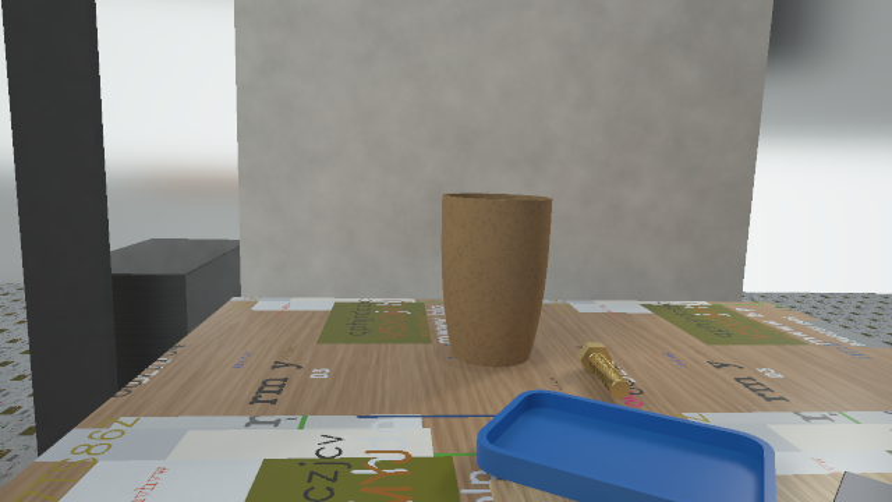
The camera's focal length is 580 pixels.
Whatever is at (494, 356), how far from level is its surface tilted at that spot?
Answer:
77 degrees
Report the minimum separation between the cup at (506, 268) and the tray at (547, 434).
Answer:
72 mm
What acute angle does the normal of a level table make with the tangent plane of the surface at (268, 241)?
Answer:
0 degrees
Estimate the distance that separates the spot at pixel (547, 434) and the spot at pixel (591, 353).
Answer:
113 mm
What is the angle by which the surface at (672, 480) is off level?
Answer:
0 degrees
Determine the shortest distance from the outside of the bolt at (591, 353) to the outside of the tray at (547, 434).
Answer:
32 mm
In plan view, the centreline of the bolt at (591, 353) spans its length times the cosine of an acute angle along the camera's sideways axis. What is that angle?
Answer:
89 degrees
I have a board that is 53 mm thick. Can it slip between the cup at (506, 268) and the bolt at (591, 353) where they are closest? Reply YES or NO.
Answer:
NO
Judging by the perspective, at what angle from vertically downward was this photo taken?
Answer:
81 degrees
